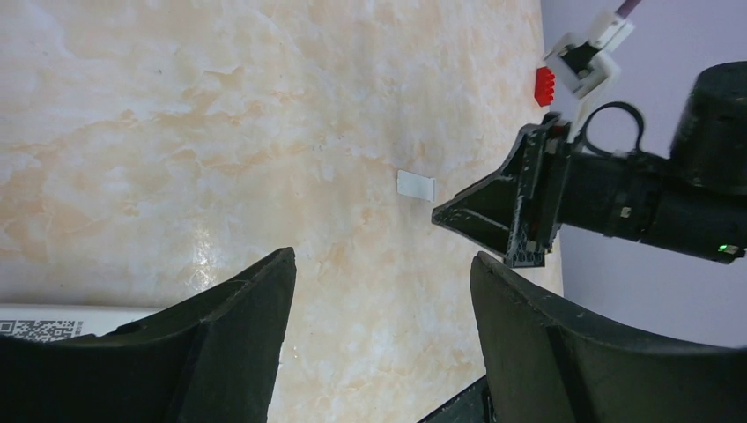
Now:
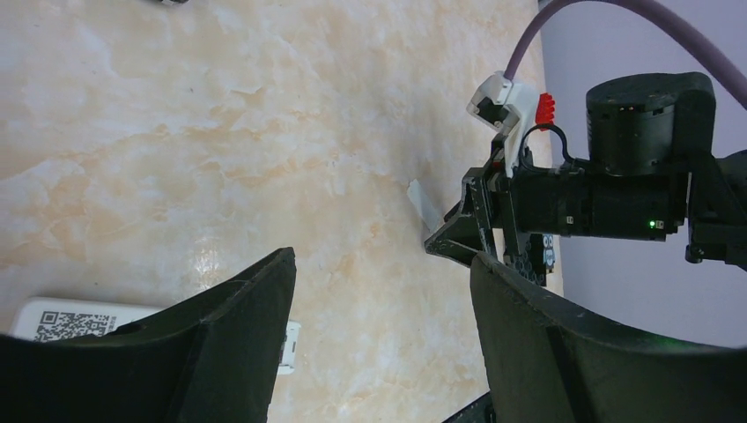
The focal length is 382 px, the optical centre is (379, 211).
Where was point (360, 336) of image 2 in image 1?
[353, 325]
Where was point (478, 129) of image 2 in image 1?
[476, 107]
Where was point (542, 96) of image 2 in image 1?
[539, 71]
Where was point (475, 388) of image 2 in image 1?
[472, 371]
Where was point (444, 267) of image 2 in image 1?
[441, 250]
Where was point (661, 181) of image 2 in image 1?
moved
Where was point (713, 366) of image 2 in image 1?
on the gripper
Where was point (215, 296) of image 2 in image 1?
on the gripper
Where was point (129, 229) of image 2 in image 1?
[96, 225]
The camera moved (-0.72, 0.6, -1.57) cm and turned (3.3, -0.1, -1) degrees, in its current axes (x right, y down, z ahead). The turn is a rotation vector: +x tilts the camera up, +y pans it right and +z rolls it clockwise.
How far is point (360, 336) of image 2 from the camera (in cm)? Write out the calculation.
Match in image 1: (353, 325)
Lens distortion: small
With the camera's turn undone = (353, 325) rotated by (-3.3, 0.1, 1) degrees = (351, 349)
Shift in y = 349 − 336 = 13 px
Pixels from centre = 349 − 211 = 138 px
Depth = (focal length × move down − pixels from centre × move ahead) / shift = (382 × 0.6 − 138 × (-1.57)) / 13 = (229.2 − (-216.66)) / 13 = 445.86 / 13 = 34.3 cm
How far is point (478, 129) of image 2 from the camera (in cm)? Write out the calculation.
Match in image 1: (476, 107)
Lens distortion: small
With the camera's turn undone = (476, 107) rotated by (-3.3, 0.1, 1) degrees = (477, 132)
Shift in y = 132 − 129 = 3 px, too small to triangulate
Depth by eye ≈ 53.1 cm
